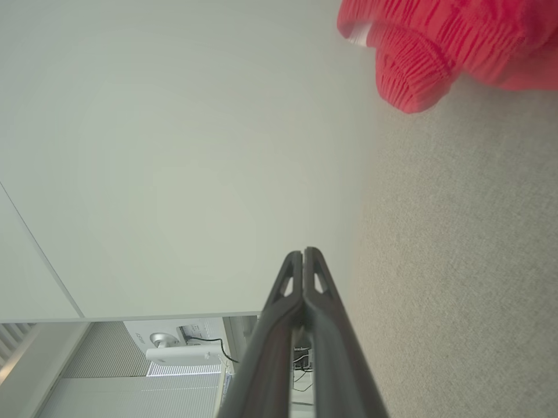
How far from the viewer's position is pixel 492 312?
147 millimetres

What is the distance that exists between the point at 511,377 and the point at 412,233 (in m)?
0.119

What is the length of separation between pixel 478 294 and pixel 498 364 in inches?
1.57

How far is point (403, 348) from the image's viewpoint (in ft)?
0.809

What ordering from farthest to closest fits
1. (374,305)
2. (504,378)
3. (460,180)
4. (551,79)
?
(374,305)
(460,180)
(504,378)
(551,79)

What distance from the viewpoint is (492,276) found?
0.148 m

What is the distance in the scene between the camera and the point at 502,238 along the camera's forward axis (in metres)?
0.142

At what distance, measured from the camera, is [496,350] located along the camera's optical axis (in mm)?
144

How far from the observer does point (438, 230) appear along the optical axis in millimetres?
196

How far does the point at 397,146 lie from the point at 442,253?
0.368 feet

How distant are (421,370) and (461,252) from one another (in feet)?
0.368

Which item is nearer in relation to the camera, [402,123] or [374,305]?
[402,123]

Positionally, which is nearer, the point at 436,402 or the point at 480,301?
the point at 480,301

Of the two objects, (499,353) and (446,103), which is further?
(446,103)

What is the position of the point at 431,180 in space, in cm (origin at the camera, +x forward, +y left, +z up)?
(20.5, -11.3, 2.2)

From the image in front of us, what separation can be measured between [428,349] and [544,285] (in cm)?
11.4

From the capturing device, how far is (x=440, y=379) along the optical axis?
190 mm

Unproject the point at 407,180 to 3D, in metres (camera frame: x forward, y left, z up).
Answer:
(0.240, -0.110, 0.025)

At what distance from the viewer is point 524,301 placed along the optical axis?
12.8cm

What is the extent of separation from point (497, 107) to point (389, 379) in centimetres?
26.6

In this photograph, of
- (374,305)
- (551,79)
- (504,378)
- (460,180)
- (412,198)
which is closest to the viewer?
(551,79)

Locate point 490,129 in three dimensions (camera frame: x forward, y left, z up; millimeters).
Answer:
(151, -116, 44)

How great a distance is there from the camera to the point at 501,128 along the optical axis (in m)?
0.144
